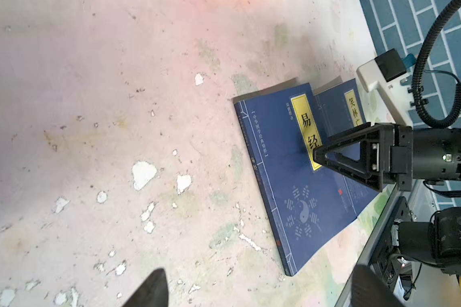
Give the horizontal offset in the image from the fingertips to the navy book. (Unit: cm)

7.2 cm right

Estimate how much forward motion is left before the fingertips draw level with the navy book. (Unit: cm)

roughly 19.9 cm

